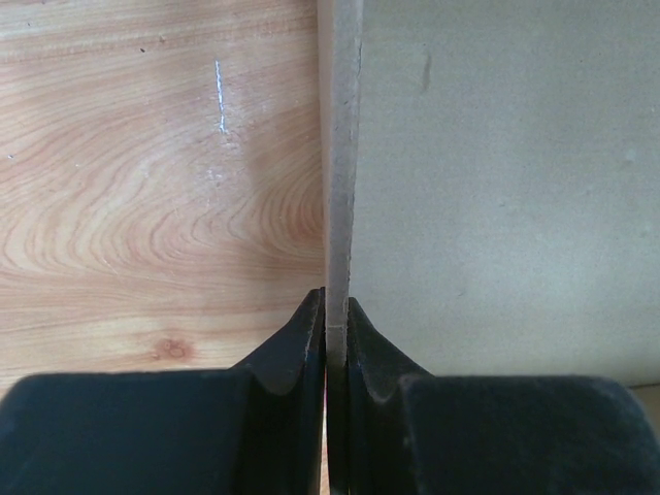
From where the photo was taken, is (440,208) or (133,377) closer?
(133,377)

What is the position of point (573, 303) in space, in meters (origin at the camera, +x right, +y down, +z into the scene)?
(0.107, 0.024, 0.180)

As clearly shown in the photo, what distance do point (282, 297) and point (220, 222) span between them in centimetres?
3.9

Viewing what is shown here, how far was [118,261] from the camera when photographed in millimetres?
151

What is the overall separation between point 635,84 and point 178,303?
0.614 ft

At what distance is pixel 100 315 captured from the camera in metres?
0.160

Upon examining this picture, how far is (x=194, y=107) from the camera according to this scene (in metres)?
0.132

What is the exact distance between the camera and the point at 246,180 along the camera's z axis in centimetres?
14.3

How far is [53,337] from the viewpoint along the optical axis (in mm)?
162

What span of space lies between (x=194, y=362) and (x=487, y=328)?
0.130 m

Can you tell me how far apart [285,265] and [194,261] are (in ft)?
0.113

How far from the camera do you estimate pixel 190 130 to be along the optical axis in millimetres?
135

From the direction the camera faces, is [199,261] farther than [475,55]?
Yes

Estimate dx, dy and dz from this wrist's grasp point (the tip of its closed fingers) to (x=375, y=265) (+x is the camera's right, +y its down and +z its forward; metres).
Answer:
(0.016, -0.013, 0.010)

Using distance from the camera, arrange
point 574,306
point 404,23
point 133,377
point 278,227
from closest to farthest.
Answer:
point 133,377
point 404,23
point 278,227
point 574,306

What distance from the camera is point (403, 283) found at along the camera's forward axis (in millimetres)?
165

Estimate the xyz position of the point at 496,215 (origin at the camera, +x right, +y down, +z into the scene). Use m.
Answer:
(0.063, -0.014, 0.157)

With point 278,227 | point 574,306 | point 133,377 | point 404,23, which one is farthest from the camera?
point 574,306

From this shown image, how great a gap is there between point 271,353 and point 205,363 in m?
0.098

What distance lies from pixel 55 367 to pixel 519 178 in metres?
0.204

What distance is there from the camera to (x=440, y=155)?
0.471 ft

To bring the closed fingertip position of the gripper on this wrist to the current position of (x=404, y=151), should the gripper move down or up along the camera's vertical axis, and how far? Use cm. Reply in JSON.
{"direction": "up", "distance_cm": 5.3}

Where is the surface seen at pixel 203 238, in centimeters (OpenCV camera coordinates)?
(-5.0, -0.5, 15.0)

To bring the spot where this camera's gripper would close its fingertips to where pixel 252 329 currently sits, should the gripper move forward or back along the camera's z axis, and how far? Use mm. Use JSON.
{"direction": "forward", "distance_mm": 19}

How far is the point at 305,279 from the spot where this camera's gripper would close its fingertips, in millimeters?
18

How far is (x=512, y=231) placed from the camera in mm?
161

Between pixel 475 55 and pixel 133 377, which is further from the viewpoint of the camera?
pixel 475 55
